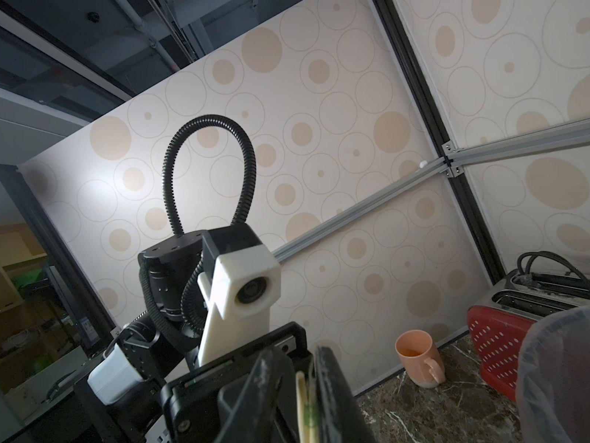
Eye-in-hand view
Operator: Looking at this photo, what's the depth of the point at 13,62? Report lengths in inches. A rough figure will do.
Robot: 69 in
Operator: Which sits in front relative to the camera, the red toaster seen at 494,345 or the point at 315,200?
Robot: The red toaster seen at 494,345
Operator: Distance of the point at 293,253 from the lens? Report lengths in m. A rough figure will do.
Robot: 0.67 m
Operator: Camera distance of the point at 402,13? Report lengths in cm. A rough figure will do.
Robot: 61 cm
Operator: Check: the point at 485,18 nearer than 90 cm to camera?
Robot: Yes
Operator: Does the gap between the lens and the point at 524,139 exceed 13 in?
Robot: Yes
